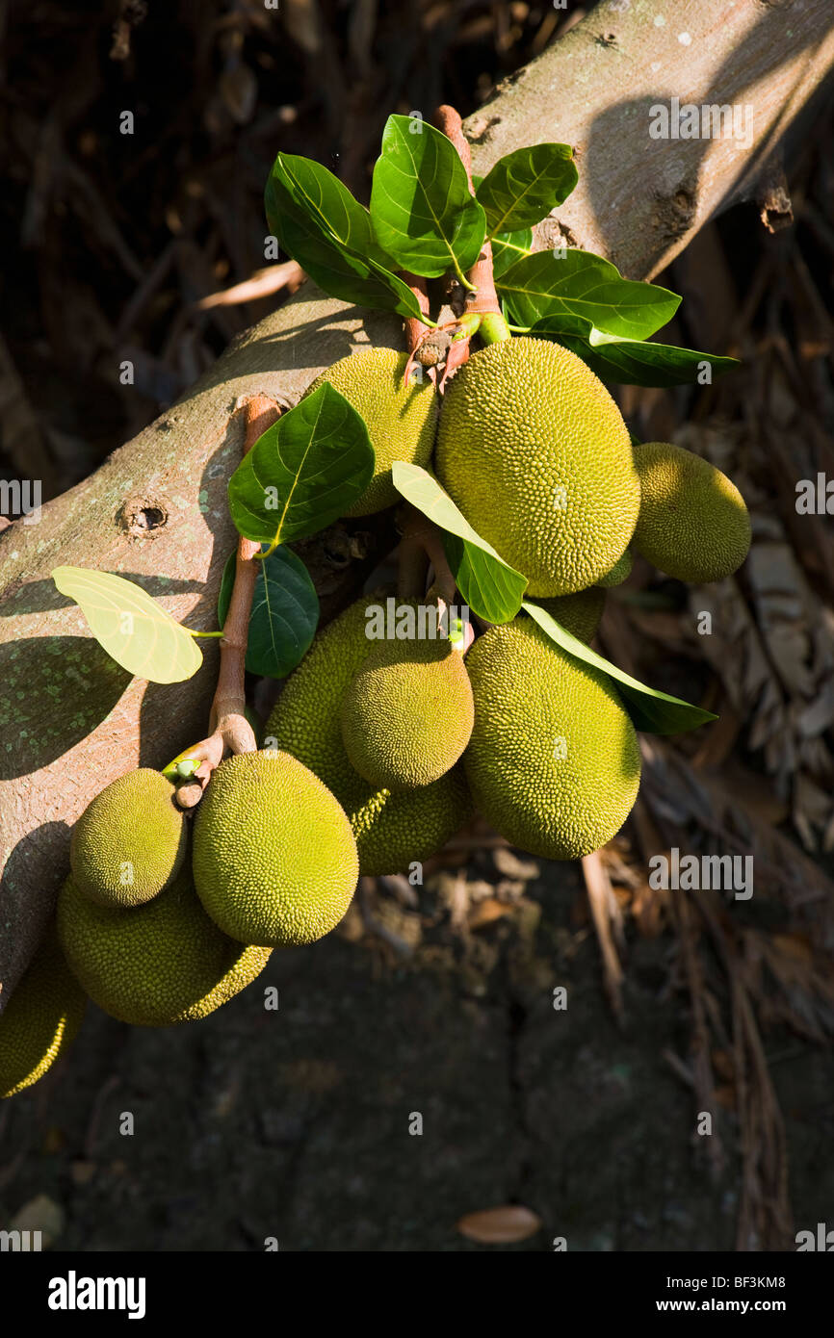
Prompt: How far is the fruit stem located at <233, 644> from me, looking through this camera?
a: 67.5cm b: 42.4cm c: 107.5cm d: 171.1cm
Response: c

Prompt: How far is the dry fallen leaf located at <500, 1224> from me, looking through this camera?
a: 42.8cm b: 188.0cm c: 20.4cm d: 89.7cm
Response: b

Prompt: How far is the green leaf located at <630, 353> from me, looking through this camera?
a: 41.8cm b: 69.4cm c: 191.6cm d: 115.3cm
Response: d

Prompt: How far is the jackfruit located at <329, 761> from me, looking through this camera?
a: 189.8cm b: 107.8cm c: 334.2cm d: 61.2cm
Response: b

